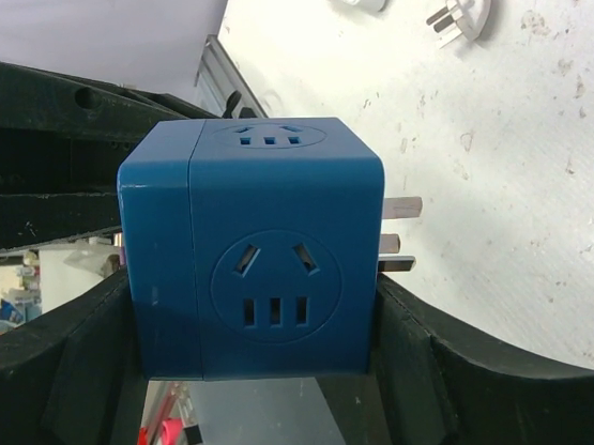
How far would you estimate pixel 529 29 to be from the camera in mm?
288

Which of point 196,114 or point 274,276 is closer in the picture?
point 274,276

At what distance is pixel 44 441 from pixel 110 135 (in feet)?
0.41

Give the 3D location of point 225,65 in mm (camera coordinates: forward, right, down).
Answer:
(661, -104, -227)

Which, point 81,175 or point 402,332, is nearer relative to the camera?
point 402,332

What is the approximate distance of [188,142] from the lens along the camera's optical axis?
0.387ft

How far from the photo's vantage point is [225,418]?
2.260 ft

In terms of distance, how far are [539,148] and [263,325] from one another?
241 mm

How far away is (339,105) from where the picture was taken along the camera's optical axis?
1.471 ft

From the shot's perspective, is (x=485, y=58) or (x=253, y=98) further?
(x=253, y=98)

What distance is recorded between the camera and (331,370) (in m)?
0.12

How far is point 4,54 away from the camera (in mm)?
602

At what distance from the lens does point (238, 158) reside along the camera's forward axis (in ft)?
0.34

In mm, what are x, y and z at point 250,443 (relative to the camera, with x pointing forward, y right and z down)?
(619, -62, 294)

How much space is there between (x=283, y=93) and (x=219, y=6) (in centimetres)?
25.4

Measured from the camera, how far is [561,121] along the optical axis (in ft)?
0.90

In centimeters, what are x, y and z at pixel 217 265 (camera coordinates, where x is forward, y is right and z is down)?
(10.6, -1.8, 1.0)

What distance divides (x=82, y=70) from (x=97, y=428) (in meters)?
0.69

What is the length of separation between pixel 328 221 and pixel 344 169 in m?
0.01

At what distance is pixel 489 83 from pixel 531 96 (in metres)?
0.03

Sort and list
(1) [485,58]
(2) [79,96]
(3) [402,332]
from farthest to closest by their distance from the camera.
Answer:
1. (1) [485,58]
2. (2) [79,96]
3. (3) [402,332]

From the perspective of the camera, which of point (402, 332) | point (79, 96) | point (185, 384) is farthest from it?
point (185, 384)

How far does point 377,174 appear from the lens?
4.09 inches
